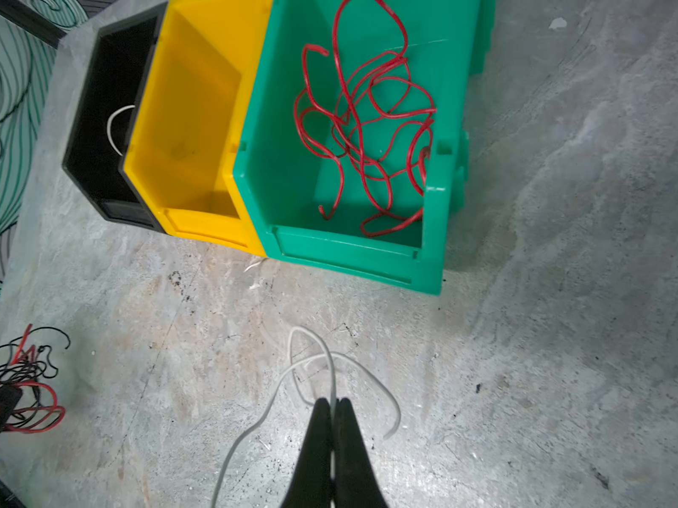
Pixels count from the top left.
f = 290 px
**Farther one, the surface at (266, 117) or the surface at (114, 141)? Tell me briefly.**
Probably the surface at (114, 141).

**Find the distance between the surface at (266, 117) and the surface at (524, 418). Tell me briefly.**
Just about 21.4 cm.

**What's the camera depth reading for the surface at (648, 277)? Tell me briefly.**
It's about 14.4 cm away.

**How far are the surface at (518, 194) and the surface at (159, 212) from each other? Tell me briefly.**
Roughly 26.9 cm in a straight line.

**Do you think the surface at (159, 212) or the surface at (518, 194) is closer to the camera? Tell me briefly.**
Closer: the surface at (518, 194)

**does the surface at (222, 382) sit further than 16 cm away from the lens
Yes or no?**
Yes.

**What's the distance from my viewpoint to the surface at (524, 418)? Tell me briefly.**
The camera is 15.7 cm from the surface at (524, 418).

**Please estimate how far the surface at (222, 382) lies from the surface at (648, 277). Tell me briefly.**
Around 29.1 cm.

